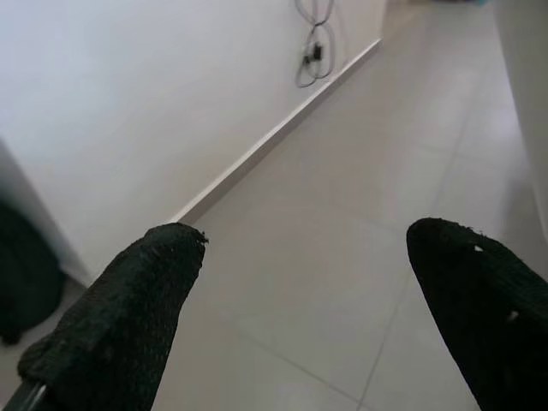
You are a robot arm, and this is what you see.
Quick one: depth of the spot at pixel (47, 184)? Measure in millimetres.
About 688 millimetres
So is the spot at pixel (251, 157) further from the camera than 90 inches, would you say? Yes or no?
No
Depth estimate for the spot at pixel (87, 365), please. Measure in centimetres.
About 6 centimetres
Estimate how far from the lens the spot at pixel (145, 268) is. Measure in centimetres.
About 7 centimetres
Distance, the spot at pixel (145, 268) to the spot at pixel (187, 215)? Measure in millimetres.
About 1039 millimetres
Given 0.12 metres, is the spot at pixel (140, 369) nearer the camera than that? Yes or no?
Yes
